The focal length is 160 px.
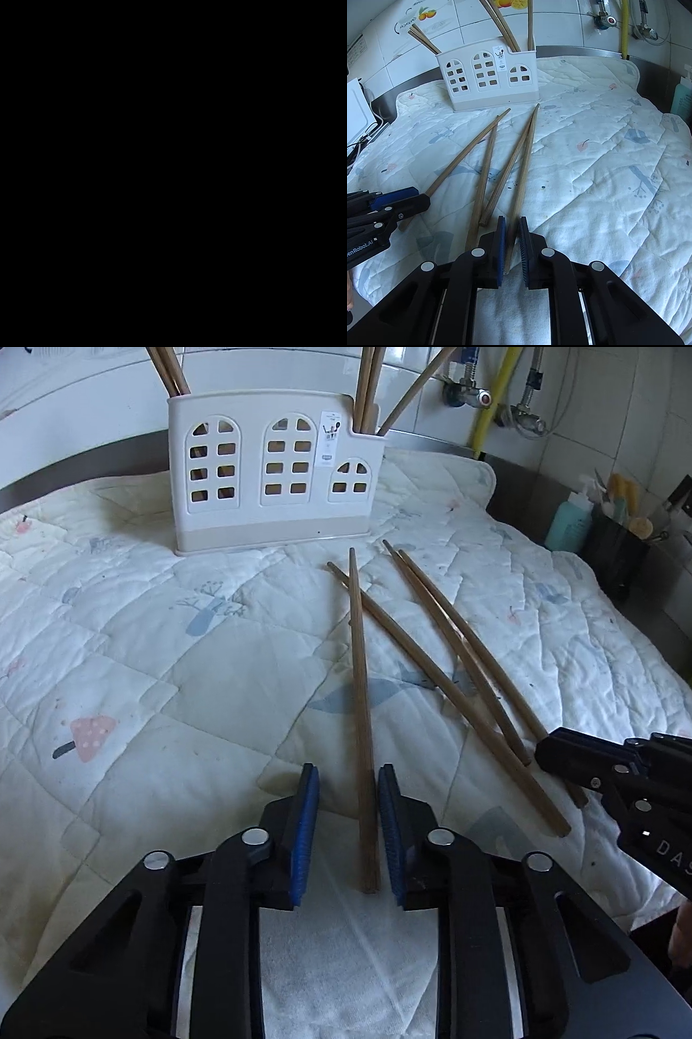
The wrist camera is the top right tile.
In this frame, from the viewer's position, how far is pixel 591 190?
138 mm

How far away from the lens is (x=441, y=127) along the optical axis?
0.28 meters

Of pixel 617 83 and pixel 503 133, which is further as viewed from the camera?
pixel 617 83

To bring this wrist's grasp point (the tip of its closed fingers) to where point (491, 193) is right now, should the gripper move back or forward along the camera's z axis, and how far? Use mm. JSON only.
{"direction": "forward", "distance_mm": 23}

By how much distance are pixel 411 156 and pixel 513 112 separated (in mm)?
190

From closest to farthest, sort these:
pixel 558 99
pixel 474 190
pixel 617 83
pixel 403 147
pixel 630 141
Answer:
pixel 474 190
pixel 630 141
pixel 403 147
pixel 558 99
pixel 617 83

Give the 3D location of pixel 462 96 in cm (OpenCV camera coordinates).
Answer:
(-11.6, -15.9, 30.0)

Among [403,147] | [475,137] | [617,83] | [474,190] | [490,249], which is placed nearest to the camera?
[490,249]

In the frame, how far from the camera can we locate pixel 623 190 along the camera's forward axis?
0.13 m

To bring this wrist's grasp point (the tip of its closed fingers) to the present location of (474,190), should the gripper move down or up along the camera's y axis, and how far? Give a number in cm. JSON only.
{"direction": "up", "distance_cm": 2.4}

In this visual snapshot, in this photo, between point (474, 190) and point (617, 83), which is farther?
point (617, 83)

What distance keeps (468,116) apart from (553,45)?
30.8 centimetres

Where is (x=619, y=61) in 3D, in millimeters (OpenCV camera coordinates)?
(272, -301, 301)

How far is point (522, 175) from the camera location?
0.16 m

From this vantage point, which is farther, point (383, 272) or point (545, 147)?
point (545, 147)

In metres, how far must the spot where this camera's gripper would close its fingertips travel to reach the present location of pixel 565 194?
0.05

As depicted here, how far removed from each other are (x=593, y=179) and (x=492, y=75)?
25.3cm

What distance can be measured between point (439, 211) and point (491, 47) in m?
0.27

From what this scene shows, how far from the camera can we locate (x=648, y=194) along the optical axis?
123 millimetres

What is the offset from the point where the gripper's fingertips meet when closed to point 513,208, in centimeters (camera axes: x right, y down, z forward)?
(0.2, -1.3, 0.7)

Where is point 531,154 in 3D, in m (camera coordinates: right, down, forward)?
(0.014, -0.020, 0.183)

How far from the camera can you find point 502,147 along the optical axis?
0.20 meters

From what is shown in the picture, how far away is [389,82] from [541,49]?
1.814 feet

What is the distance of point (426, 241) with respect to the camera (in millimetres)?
119

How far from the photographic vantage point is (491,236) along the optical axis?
93mm

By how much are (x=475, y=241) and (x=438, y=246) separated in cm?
3.5

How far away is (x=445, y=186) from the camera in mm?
165
